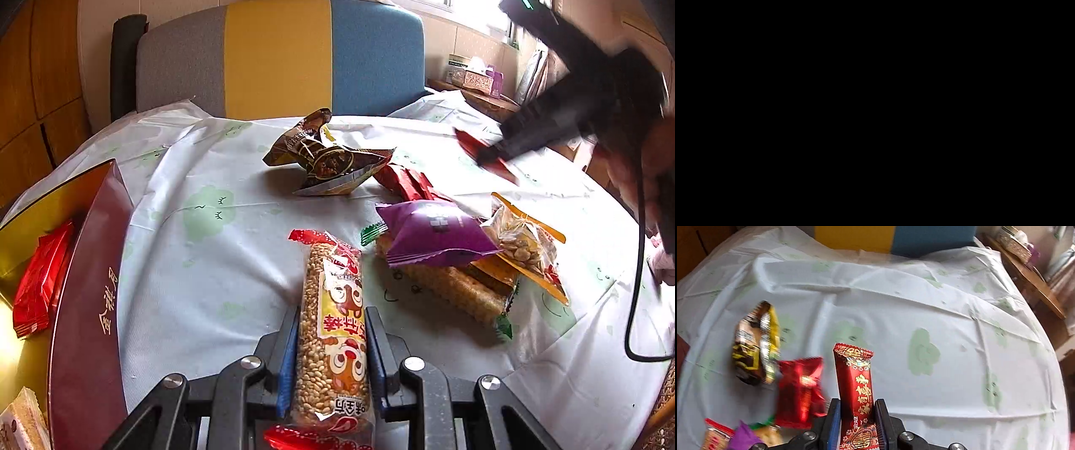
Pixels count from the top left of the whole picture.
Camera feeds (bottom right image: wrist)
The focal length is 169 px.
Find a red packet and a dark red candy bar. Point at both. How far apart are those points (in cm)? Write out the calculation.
Red packet: pixel (801, 390), depth ≈ 16.0 cm
Dark red candy bar: pixel (856, 398), depth ≈ 11.7 cm
Difference in the image plane ≈ 5.6 cm
Depth difference = 16.0 - 11.7 = 4.3 cm
Distance = √(difference in the image plane² + depth difference²) = √(5.6² + 4.3²) = 7.1 cm
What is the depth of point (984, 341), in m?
0.215
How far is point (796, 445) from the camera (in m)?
0.070
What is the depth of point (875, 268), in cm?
27.6
